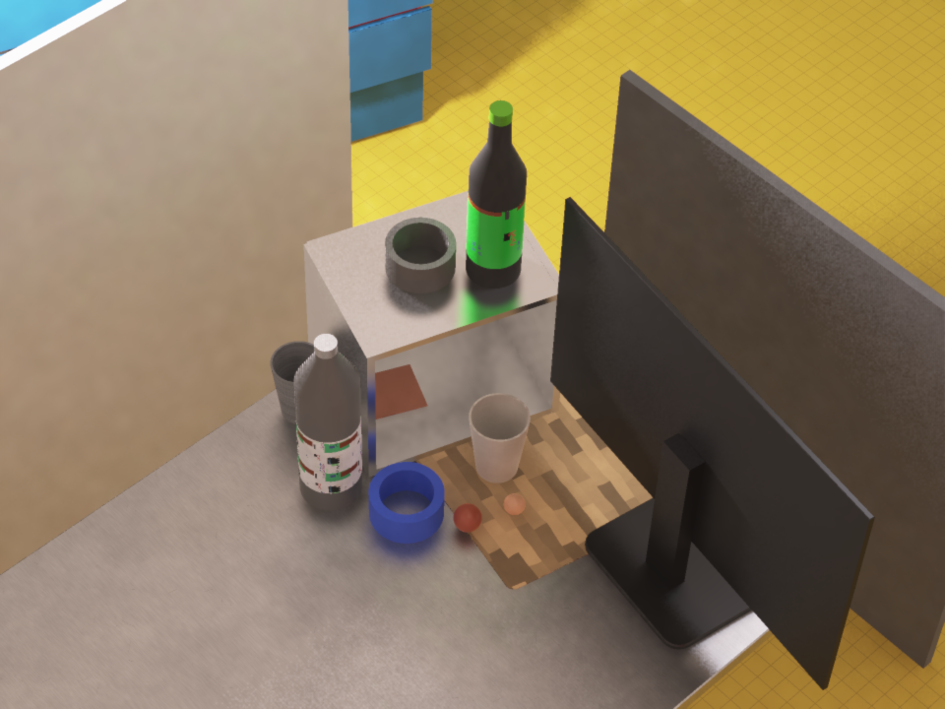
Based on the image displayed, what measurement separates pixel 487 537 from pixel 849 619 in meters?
0.910

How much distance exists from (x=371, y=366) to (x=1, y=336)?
0.643 metres

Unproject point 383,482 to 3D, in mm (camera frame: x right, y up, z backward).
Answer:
(-123, -176, -3129)

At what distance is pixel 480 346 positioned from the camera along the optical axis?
10.925 feet

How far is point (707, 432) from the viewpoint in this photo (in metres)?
2.831

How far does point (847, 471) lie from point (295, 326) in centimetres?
97.0

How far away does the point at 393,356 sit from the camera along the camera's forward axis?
3312mm

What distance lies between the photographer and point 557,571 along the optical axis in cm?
309.5

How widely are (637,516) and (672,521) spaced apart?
18.2cm

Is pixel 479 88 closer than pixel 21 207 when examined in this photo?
No

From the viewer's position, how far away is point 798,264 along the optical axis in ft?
11.116

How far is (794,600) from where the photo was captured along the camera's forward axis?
2.822 m

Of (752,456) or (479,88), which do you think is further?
(479,88)

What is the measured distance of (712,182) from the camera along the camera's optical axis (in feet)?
11.302

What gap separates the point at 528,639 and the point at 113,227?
2.935 feet

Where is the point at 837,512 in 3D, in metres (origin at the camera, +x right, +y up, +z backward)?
(0.424, -0.184, -2.636)

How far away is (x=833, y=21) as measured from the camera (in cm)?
472.7

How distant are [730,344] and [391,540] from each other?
790mm

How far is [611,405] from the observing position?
3.035 metres

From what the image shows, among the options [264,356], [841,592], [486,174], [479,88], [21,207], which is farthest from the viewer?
[479,88]

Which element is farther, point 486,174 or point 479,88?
point 479,88

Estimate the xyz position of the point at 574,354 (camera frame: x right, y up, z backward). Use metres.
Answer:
(0.138, 0.001, -3.067)

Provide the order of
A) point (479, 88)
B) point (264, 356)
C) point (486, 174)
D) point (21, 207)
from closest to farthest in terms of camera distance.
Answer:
point (486, 174), point (21, 207), point (264, 356), point (479, 88)
